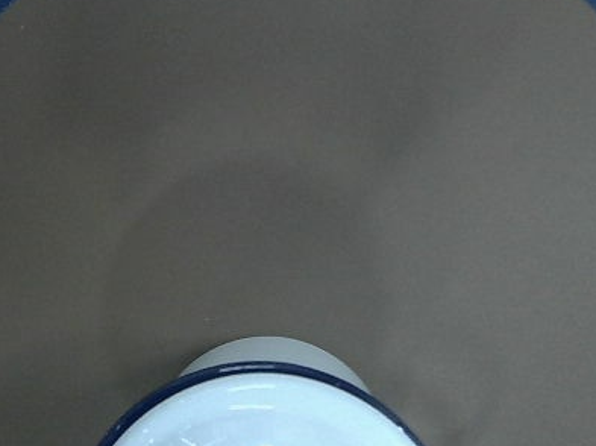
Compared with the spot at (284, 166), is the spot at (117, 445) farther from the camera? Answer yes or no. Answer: No
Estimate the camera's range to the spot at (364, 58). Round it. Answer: Approx. 31 centimetres
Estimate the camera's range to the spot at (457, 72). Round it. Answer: Approx. 31 centimetres
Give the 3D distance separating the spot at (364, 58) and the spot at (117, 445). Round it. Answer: Approx. 19 centimetres
